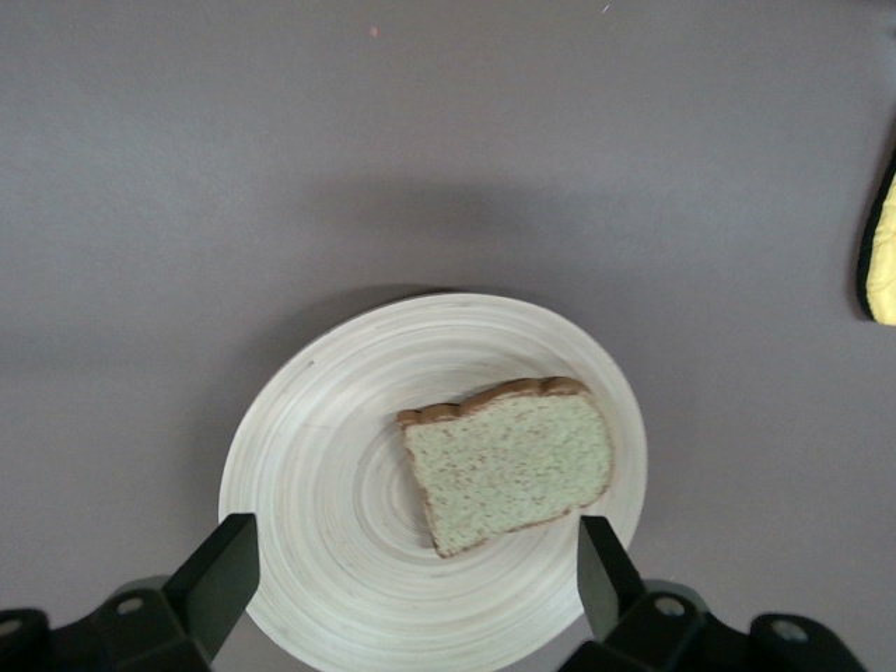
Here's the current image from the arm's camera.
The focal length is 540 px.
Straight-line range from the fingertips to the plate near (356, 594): 10.9 inches.
